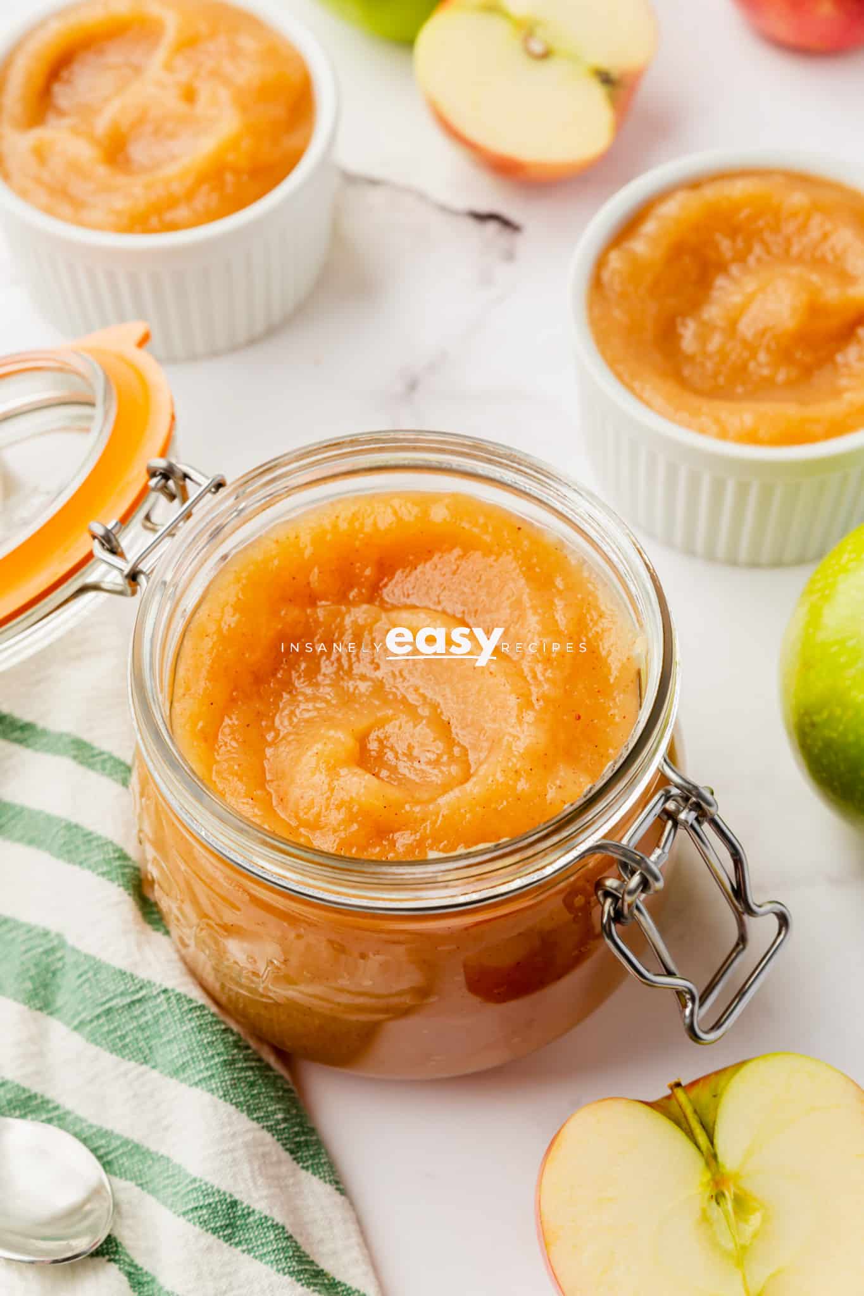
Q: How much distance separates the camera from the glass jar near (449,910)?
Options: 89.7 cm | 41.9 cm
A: 41.9 cm
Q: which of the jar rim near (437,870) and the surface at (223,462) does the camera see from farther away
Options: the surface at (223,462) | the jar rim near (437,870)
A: the surface at (223,462)
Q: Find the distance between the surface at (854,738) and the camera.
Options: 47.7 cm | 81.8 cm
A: 47.7 cm
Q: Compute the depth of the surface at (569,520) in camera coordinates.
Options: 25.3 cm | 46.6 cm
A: 46.6 cm
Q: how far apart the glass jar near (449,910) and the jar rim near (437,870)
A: 1.1 cm
